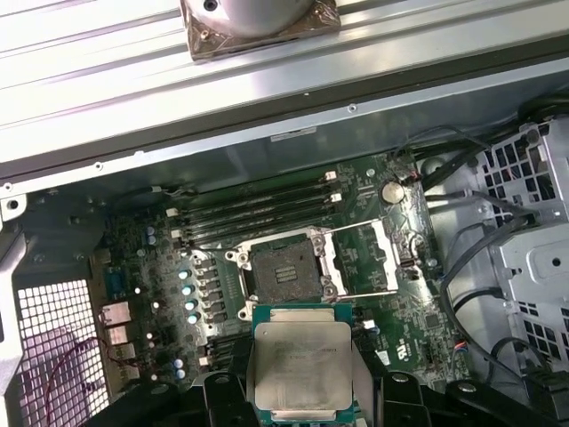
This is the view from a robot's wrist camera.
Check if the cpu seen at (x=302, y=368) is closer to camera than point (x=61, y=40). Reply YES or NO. YES
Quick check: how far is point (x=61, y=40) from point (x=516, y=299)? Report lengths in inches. 18.9 in
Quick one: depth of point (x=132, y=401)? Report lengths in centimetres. 9.9 cm
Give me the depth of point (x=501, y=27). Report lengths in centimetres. 35.6 cm
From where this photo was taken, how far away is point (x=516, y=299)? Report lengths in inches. 9.5 in
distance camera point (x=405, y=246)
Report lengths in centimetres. 32.7 cm
